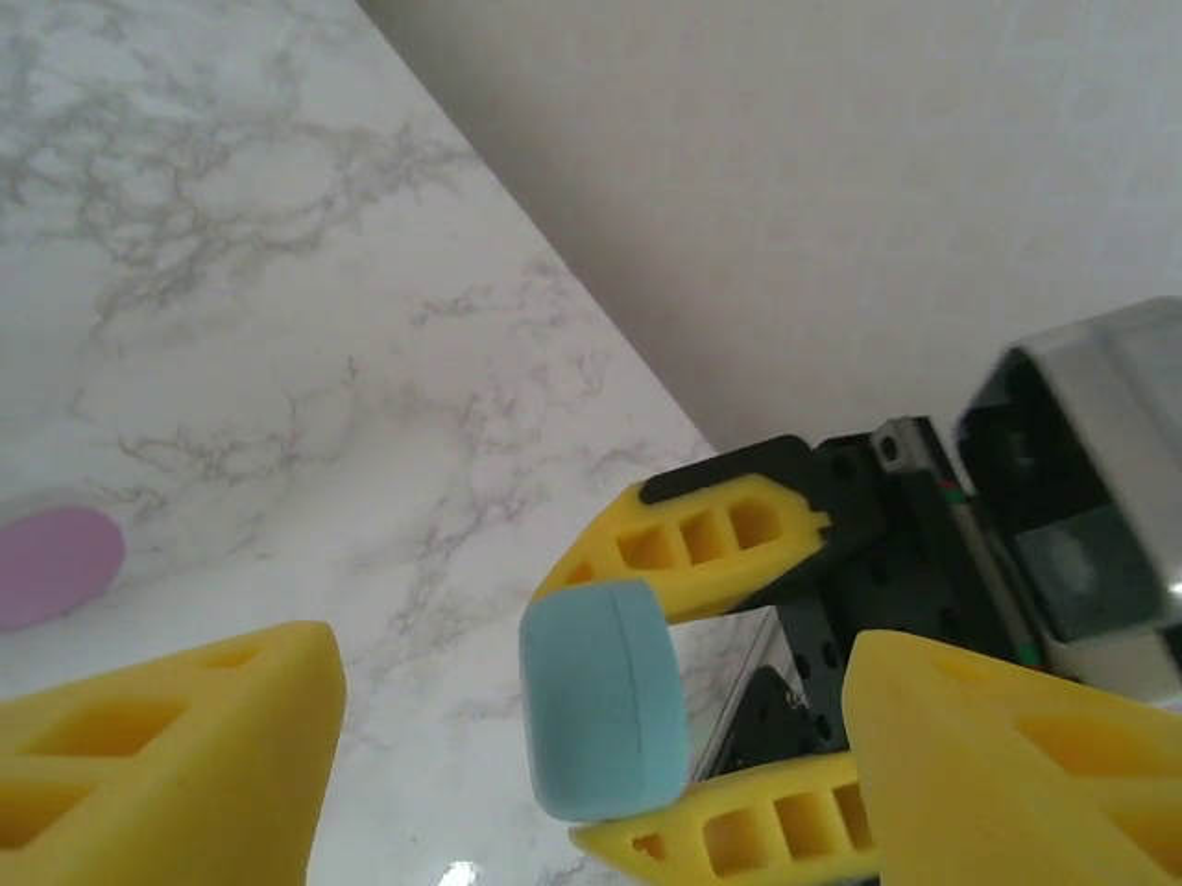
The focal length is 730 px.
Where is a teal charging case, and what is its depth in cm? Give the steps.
Position in the image: (601, 682)
Edge pixels: (587, 584), (618, 816)
Apparent span = sqrt((618 - 587)^2 + (816 - 584)^2) = 234 px
Real span: about 3.9 cm
Distance = focal length * real span / apparent span = 730 * 3.9 / 234 = 12.2 cm
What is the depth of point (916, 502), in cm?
14.9
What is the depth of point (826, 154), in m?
0.59
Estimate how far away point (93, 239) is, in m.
0.39
